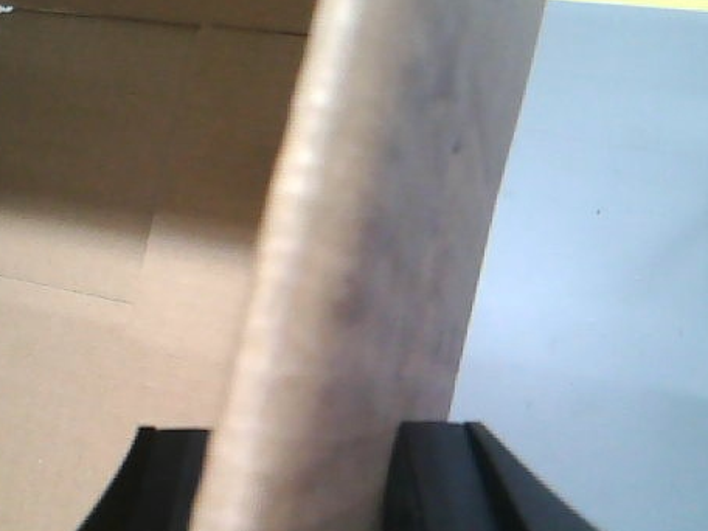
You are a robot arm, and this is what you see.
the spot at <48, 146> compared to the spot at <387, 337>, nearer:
The spot at <387, 337>
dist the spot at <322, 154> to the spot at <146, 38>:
293 millimetres
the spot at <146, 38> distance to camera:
350 millimetres
